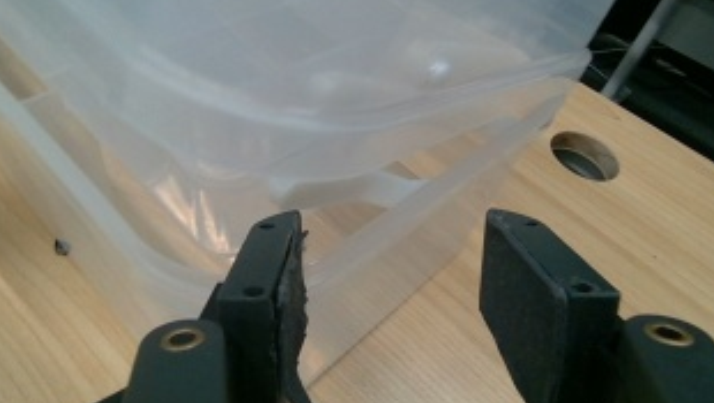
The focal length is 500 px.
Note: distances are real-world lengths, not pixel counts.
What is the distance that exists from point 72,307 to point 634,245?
0.30m

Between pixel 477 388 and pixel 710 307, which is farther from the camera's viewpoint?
pixel 710 307

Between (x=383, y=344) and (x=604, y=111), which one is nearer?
(x=383, y=344)

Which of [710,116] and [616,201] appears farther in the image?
[710,116]

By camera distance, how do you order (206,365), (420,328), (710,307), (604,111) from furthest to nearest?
(604,111), (710,307), (420,328), (206,365)

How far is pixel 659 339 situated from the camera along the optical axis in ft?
0.22

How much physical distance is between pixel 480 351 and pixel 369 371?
0.05 meters

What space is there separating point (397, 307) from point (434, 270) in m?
0.03

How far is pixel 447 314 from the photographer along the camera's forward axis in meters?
0.24

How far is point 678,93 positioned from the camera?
1.77 meters

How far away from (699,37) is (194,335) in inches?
67.19

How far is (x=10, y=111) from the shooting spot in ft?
0.46

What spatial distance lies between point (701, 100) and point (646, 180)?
1.78m

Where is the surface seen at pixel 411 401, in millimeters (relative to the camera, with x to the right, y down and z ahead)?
(23, 85, 210)

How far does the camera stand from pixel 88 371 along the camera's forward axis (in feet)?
0.64

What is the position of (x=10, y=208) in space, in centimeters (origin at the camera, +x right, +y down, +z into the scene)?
(-16.8, 0.3, 23.9)

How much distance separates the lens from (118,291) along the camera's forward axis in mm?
202

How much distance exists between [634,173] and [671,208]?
1.29 inches

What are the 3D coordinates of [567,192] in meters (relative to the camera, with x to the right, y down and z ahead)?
(0.134, -0.006, 0.320)

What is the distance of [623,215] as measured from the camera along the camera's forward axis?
0.31 m

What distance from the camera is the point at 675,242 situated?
305 millimetres

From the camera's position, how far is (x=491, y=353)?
23.2cm

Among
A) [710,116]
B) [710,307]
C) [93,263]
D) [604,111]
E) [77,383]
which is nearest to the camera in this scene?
[77,383]
